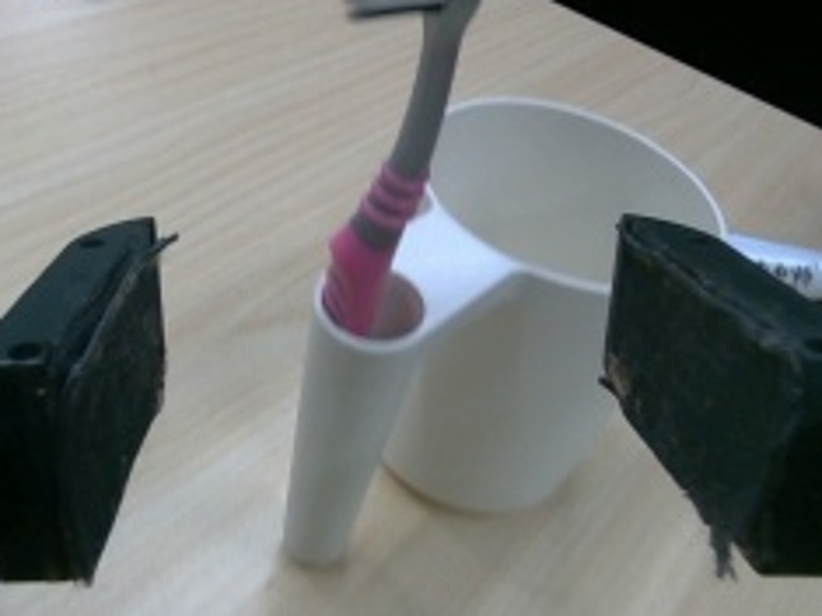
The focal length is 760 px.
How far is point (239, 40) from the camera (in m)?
0.42
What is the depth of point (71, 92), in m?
0.35
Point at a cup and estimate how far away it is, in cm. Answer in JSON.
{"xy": [466, 397], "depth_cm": 18.8}
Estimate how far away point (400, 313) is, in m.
0.16
